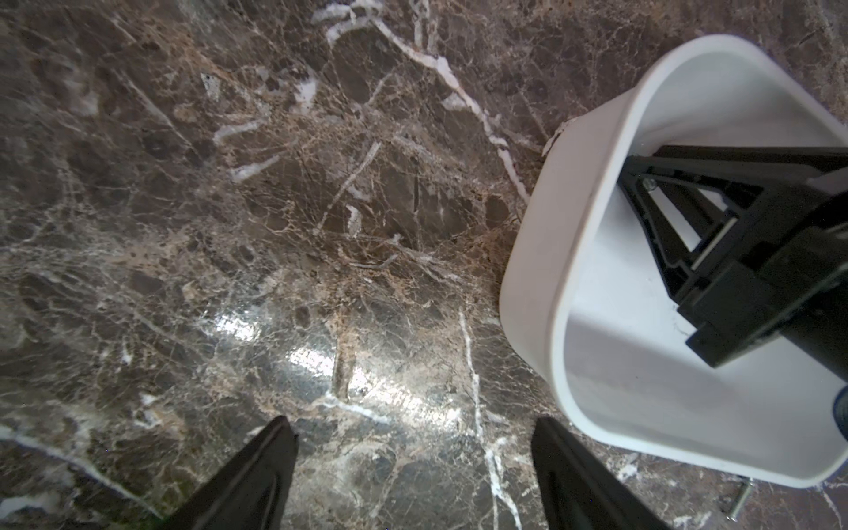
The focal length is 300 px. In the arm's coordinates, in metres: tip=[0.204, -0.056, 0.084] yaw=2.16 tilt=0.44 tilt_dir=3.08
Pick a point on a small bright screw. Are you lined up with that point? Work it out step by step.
Small bright screw: pixel (739, 501)
Where the gripper would land: (377, 343)
Offset right in the picture ≈ 0.326 m
Offset up in the picture ≈ -0.171 m
Picture right, in the arm's axes = (cos(yaw), sin(yaw)) = (cos(2.16), sin(2.16)) = (-0.556, 0.831)
Picture up, in the arm's axes = (-sin(yaw), cos(yaw)) = (-0.831, -0.556)
Move = offset right · picture right + offset up · picture up = 0.326 · (-0.556, 0.831) + (-0.171) · (-0.831, -0.556) = (-0.039, 0.366) m
Goal = tip + move = (0.204, -0.056) + (-0.039, 0.366) = (0.165, 0.310) m
Length of the move = √((-0.039)² + 0.366²) = 0.368 m
Lined up (within 0.02 m)? 0.368 ≥ 0.02, so no
